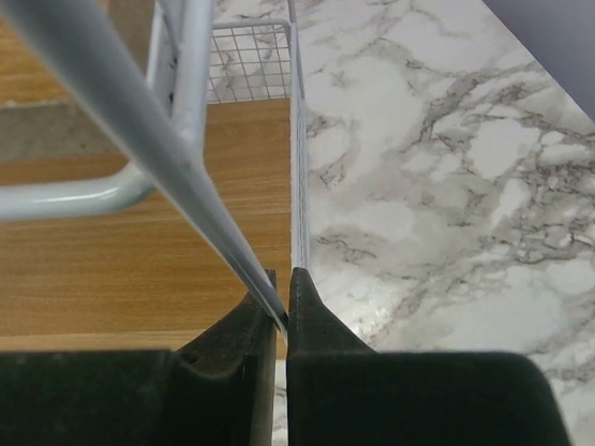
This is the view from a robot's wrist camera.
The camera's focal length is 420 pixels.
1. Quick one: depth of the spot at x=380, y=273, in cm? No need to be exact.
Depth: 28 cm.
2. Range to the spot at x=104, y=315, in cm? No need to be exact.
Approximately 28 cm.
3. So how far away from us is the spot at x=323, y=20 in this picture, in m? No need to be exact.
Maybe 0.36 m.
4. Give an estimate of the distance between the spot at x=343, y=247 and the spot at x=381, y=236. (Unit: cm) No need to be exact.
The distance is about 3 cm.
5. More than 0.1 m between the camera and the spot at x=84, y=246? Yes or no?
yes
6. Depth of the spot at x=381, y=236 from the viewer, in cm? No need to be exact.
Depth: 29 cm.
